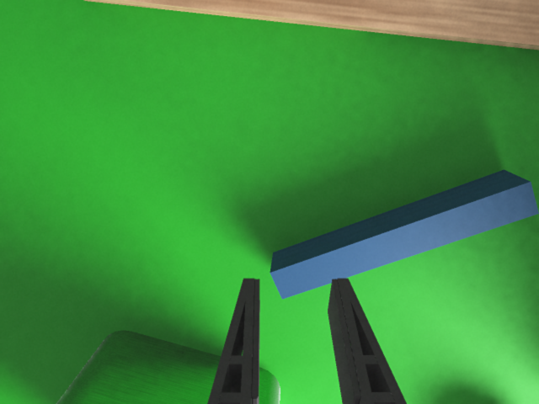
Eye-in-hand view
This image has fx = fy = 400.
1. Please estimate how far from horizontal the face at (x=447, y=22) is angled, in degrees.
0 degrees
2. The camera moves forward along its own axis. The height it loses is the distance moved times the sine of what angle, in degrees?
72 degrees
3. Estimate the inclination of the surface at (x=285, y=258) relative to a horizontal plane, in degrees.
90 degrees
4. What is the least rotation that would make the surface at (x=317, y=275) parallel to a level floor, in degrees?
0 degrees
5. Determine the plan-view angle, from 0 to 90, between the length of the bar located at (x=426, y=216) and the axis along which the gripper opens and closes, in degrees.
23 degrees
